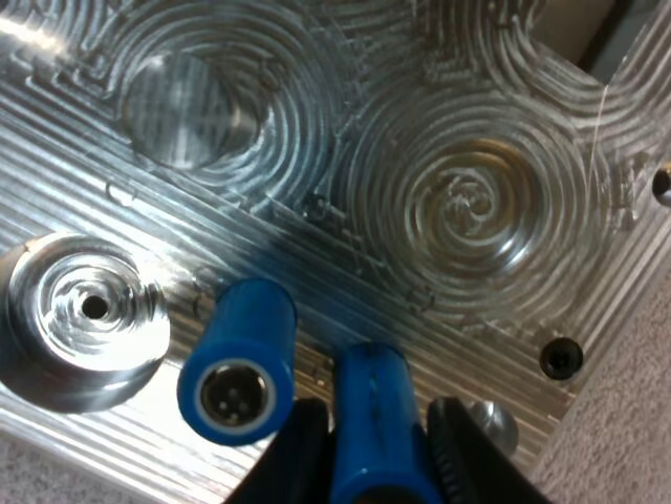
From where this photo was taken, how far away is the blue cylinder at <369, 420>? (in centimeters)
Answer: About 10.7 centimeters.
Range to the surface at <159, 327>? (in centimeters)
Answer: Estimated at 14.5 centimeters.
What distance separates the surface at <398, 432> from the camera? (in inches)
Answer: I'd say 4.1 inches.
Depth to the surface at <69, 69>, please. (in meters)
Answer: About 0.132 meters.
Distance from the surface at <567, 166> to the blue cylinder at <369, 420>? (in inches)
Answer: 3.1 inches
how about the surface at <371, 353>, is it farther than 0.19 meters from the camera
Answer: No.
